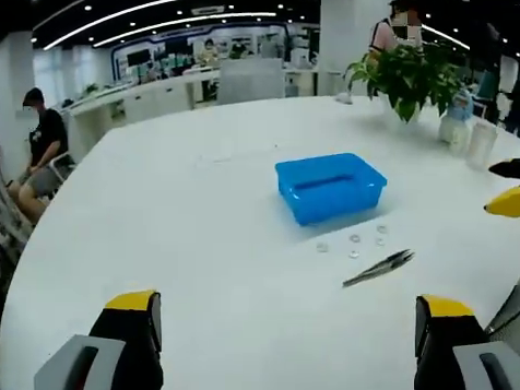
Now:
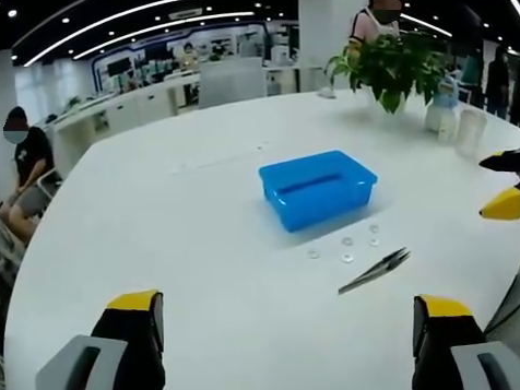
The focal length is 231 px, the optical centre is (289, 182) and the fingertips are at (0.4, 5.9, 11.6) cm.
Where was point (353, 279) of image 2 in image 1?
[358, 274]
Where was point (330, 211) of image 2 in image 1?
[340, 209]
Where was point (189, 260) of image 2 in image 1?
[199, 251]
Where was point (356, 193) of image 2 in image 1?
[366, 194]
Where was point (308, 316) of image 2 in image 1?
[313, 307]
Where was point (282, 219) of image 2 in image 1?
[294, 212]
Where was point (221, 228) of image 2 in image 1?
[234, 220]
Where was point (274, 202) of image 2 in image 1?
[288, 197]
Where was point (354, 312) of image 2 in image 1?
[357, 306]
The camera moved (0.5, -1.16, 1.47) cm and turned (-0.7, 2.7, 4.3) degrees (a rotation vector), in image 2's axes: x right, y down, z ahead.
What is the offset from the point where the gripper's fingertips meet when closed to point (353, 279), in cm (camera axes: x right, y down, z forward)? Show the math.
In image 1: (358, 274)
Lens distortion: too large to triangulate
Depth by eye ≈ 26.7 cm
Right of the camera ≈ 8.2 cm
Down from the camera ≈ 12.3 cm
Offset = (right, down, depth) - fingertips = (8.2, 12.3, 26.7) - (0.4, 5.9, 11.6) = (7.8, 6.4, 15.1) cm
Between the fingers? no
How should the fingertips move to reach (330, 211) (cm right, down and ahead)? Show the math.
In image 1: (340, 209)
Lens distortion: small
Without the rotation = (340, 209) rotated by (0.7, -2.7, -4.3) degrees = (330, 202)
Disparity in y = 202 - 211 = -9 px, too small to triangulate
Depth by eye ≈ 35.4 cm
Right of the camera = (x - centre x) × depth / focal length = (330 - 289) × 35.4 / 231 = 6.3 cm
Down from the camera = (y - centre y) × depth / focal length = (211 - 182) × 35.4 / 231 = 4.4 cm
Offset = (right, down, depth) - fingertips = (6.3, 4.4, 35.4) - (0.4, 5.9, 11.6) = (5.9, -1.5, 23.8) cm
Between the fingers? no
